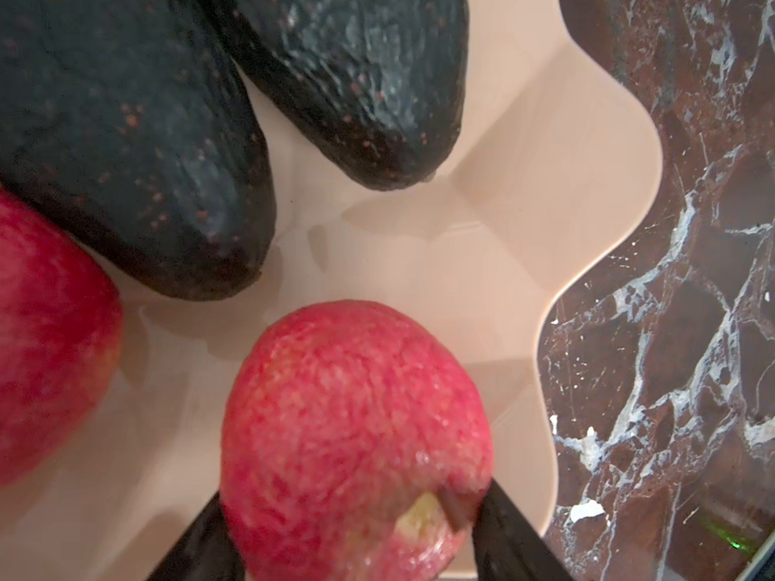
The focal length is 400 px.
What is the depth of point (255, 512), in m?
0.067
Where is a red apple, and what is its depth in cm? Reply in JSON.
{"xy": [357, 440], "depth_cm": 6.7}
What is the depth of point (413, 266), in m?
0.132
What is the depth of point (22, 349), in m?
0.066
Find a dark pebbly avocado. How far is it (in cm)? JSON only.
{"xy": [34, 32], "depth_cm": 6.4}
